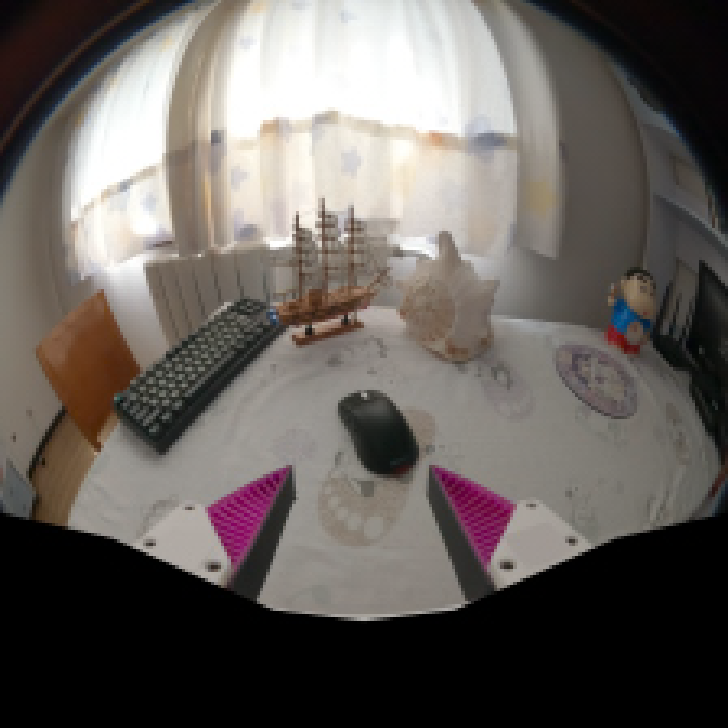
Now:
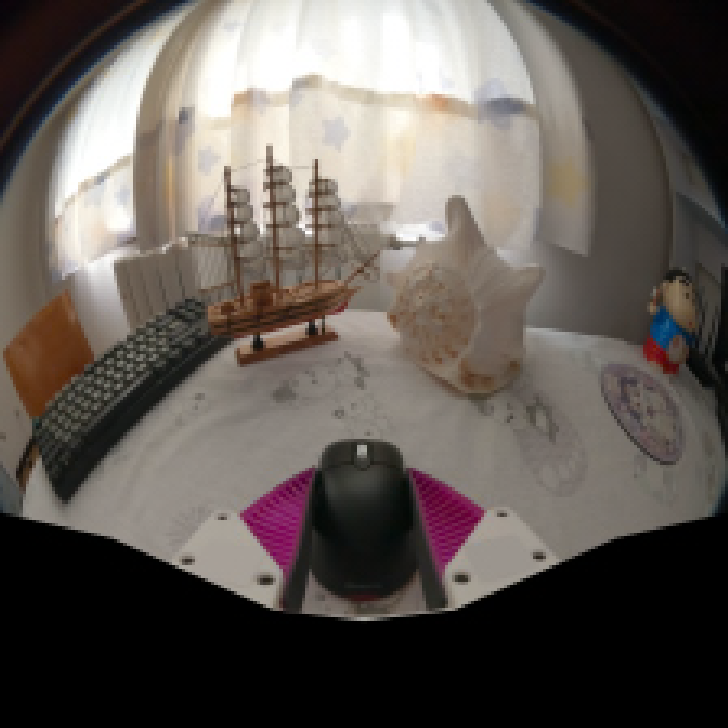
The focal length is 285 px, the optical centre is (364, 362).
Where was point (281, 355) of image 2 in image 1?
[326, 338]
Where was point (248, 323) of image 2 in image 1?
[308, 316]
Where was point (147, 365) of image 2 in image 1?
[230, 347]
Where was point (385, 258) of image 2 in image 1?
[390, 264]
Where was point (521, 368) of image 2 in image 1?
[490, 345]
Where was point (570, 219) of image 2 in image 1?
[542, 228]
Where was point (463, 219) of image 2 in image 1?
[448, 247]
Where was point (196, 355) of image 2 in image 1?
[265, 339]
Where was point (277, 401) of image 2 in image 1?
[330, 366]
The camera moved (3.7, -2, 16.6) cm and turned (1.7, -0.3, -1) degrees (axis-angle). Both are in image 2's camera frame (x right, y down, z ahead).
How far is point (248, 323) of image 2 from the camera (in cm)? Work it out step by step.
Match in image 1: (308, 316)
Lens distortion: too large to triangulate
Depth by eye ≈ 28.9 cm
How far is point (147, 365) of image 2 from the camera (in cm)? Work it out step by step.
Match in image 1: (230, 347)
Lens distortion: too large to triangulate
Depth by eye ≈ 25.4 cm
